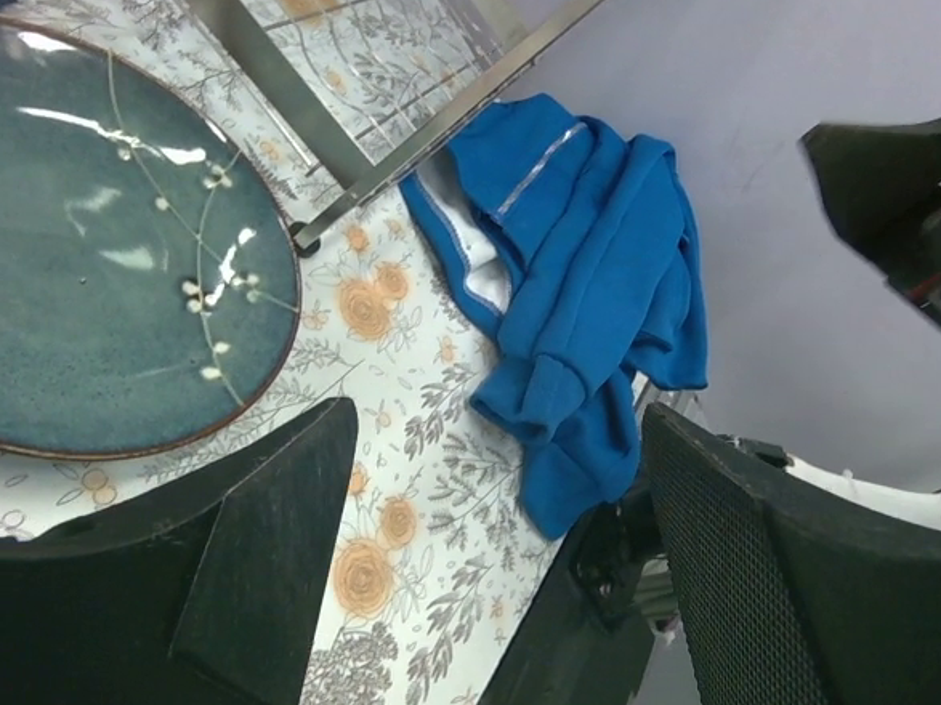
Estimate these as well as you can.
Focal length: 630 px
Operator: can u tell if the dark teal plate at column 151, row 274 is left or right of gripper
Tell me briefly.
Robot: Left, that's it.
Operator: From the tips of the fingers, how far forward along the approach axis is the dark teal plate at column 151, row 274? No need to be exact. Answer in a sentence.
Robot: That'd be 14 centimetres.
